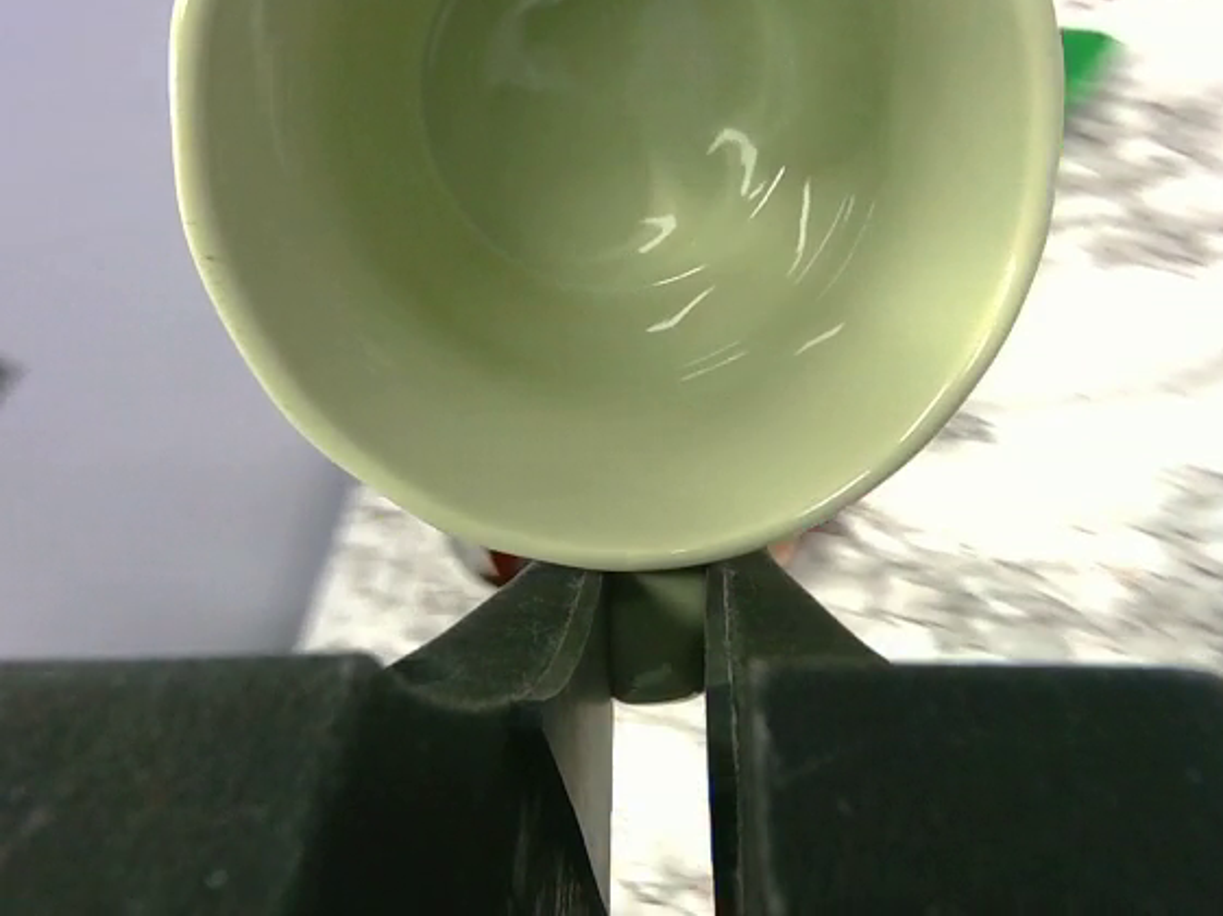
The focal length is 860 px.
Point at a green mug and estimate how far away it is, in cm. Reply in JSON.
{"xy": [618, 195], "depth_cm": 16.5}
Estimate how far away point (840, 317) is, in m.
0.13
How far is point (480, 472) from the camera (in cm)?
10.8
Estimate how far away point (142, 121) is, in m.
0.63
